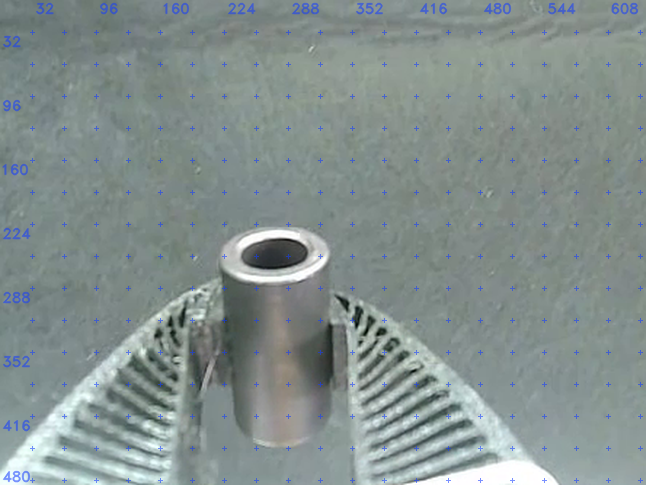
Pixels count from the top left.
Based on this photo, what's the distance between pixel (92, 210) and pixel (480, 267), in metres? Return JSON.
{"answer_m": 0.155}
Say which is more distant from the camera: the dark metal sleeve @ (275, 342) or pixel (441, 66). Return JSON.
{"answer": "pixel (441, 66)"}
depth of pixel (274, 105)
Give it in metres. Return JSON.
{"answer_m": 0.255}
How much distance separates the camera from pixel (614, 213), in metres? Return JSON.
{"answer_m": 0.313}
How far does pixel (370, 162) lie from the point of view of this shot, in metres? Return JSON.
{"answer_m": 0.266}
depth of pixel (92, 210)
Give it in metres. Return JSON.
{"answer_m": 0.219}
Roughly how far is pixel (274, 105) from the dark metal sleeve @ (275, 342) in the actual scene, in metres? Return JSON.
{"answer_m": 0.158}
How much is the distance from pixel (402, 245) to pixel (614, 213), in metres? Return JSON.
{"answer_m": 0.119}
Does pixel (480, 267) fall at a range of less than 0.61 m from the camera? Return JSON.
{"answer": true}
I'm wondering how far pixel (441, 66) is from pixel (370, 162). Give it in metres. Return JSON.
{"answer_m": 0.064}
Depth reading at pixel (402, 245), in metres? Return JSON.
{"answer_m": 0.263}
